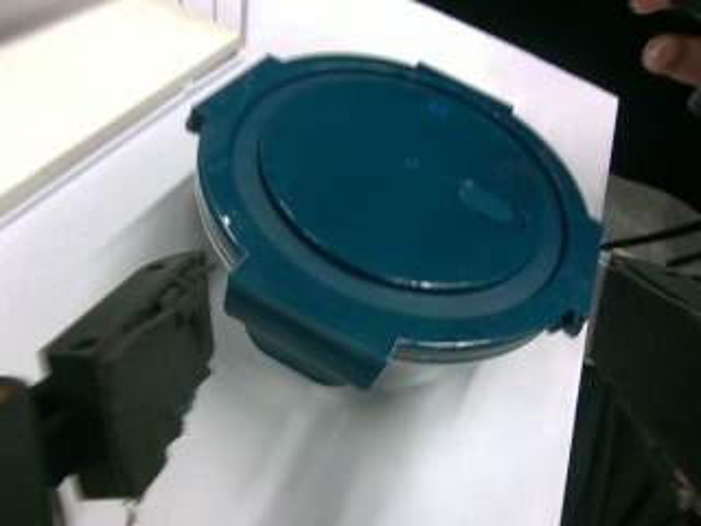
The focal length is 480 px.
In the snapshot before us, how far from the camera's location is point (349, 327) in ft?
0.42

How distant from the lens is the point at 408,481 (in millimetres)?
174

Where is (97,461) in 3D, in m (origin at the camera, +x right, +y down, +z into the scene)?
(-0.035, 0.028, 0.067)

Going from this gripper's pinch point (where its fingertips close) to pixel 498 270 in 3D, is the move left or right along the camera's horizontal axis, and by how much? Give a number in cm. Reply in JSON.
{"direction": "right", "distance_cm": 3.6}

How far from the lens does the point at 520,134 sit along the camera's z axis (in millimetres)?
201

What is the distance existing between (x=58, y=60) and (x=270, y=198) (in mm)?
181

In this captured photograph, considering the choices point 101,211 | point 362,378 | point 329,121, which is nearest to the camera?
point 362,378

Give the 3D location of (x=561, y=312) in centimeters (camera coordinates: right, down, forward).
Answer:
(6.7, 1.6, 15.0)

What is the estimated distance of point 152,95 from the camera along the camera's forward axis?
0.25m

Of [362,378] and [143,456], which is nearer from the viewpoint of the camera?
[143,456]

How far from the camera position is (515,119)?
20.8cm

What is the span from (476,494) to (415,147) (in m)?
0.13

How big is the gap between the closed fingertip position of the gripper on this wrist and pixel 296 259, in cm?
3.9

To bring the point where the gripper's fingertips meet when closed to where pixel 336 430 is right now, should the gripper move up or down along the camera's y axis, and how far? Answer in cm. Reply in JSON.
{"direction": "down", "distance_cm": 5.6}

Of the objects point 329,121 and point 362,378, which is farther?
point 329,121

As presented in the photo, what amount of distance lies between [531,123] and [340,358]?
279mm

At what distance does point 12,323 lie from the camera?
17.7 centimetres

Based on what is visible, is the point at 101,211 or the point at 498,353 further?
the point at 101,211

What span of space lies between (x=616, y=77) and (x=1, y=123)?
1187 millimetres

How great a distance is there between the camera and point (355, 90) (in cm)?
19.4

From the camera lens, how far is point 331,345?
130mm

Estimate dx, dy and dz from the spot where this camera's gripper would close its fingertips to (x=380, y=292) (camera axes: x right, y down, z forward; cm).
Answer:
(-0.3, 0.1, 2.7)

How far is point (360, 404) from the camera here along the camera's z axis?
18.7 cm

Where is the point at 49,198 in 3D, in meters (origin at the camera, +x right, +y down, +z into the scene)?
(-0.134, -0.029, 0.213)

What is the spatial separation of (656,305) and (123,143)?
242mm

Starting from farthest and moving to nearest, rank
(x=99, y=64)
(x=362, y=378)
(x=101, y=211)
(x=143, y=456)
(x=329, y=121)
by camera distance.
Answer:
(x=99, y=64)
(x=101, y=211)
(x=329, y=121)
(x=362, y=378)
(x=143, y=456)

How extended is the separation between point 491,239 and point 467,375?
0.07m
